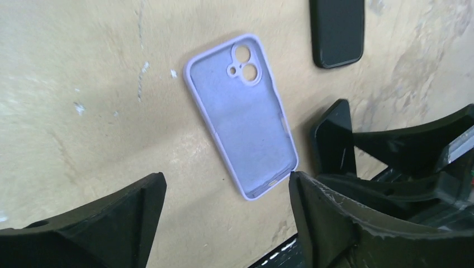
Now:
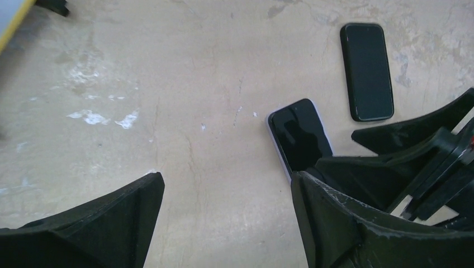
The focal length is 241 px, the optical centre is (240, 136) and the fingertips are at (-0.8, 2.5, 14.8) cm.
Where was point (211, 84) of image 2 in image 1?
[77, 22]
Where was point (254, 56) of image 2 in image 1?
out of view
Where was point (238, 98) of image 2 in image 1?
[139, 47]
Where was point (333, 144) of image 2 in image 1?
[288, 104]
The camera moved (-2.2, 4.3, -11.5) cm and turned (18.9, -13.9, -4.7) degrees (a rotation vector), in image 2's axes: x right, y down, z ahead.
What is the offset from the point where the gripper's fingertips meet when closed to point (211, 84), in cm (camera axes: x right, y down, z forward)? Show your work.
In image 1: (77, 22)
Lens distortion: small
Corrected for the turn = (77, 22) rotated by (-18.9, 13.9, 4.7) degrees = (167, 108)
Disparity in x = 167 - 211 = -44 px
Pixels from centre = 167 - 240 = -73 px
Depth = (focal length * move right - pixels from centre * move ahead) / disparity = (241 * (-2.2) - (-73) * (-11.5)) / (-44) = (-530.2 - 839.5) / (-44) = -1369.7 / (-44) = 31.1 cm
Right of the camera = (x - centre x) * depth / focal length = (211 - 240) * 31.1 / 241 = -3.7 cm
Down from the camera = (y - centre y) * depth / focal length = (84 - 136) * 31.1 / 241 = -6.7 cm
Offset = (right, down, depth) - fingertips = (-3.7, -6.7, 31.1) - (-0.8, 2.5, 14.8) = (-2.9, -9.2, 16.3) cm
Would closing now pinch that exact spot? no
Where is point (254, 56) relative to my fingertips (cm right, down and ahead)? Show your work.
In image 1: out of view, so can't triangulate
Depth ≈ 32.4 cm
Right of the camera = (x - centre x) * depth / focal length = (254 - 240) * 32.4 / 241 = 1.9 cm
Down from the camera = (y - centre y) * depth / focal length = (56 - 136) * 32.4 / 241 = -10.8 cm
Offset = (right, down, depth) - fingertips = (1.9, -10.8, 32.4) - (-0.8, 2.5, 14.8) = (2.7, -13.3, 17.6) cm
Would closing now pinch that exact spot? no
